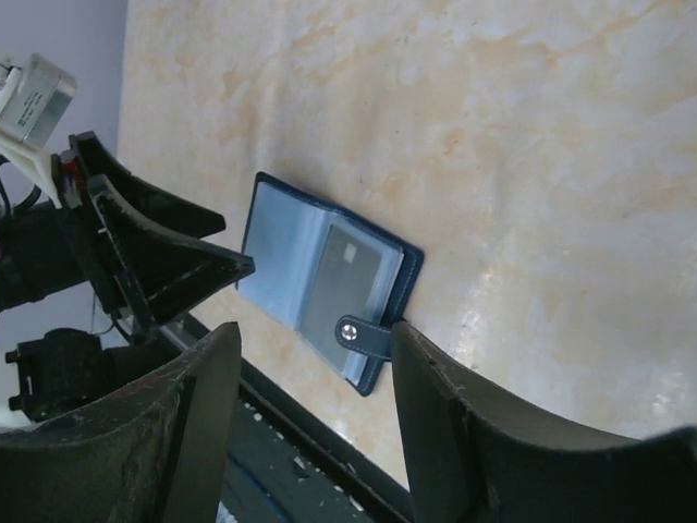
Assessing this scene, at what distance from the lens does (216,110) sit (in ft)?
1.50

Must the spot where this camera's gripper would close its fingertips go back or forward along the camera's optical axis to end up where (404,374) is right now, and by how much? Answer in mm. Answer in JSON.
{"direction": "back", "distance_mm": 21}

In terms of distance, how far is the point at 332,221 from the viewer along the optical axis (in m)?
0.32

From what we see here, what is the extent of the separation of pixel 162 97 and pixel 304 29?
27.3 centimetres

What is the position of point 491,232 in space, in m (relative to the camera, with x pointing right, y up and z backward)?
(0.073, 0.015, -0.245)

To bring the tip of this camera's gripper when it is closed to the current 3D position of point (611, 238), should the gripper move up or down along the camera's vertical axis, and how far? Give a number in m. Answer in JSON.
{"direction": "up", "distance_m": 0.031}

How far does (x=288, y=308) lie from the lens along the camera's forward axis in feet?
1.14

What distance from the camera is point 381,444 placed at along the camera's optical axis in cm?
30.2

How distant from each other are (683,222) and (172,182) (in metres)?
0.49

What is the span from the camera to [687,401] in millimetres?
185

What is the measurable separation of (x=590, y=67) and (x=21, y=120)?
0.27 metres

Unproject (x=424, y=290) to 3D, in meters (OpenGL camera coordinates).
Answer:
(0.044, -0.017, -0.277)

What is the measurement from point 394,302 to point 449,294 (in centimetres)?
3.5

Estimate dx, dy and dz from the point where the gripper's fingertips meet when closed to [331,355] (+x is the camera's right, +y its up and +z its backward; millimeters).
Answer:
(-1, -42, -170)

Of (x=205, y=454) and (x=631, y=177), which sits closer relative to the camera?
(x=205, y=454)

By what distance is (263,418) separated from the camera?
0.40 meters

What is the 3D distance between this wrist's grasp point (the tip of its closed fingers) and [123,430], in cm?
8.7

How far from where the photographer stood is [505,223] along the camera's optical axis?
0.24m

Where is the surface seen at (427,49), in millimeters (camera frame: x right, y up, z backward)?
(45, 122, -273)

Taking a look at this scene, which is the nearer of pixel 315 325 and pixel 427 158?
pixel 427 158

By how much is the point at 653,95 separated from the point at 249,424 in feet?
1.23

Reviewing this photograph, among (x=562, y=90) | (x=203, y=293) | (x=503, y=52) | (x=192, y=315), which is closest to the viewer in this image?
(x=562, y=90)

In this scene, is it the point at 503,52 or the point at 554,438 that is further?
the point at 503,52

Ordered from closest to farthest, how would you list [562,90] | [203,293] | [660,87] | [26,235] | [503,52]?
[660,87] < [562,90] < [503,52] < [26,235] < [203,293]

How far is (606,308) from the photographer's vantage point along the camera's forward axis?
20.6 cm

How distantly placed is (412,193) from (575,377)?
131 mm

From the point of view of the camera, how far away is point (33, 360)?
0.44 m
